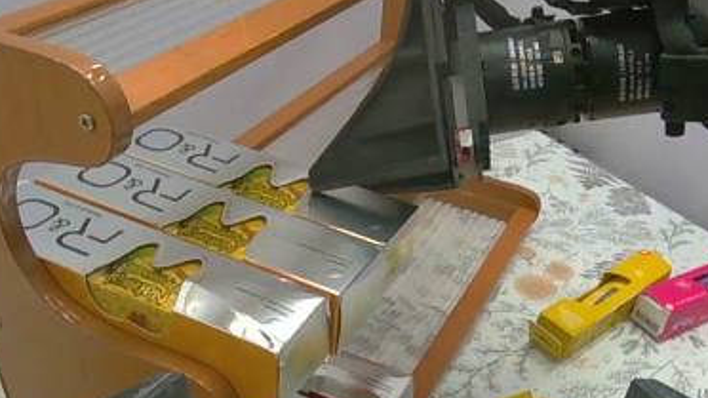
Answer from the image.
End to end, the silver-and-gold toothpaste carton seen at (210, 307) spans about 5.8 in.
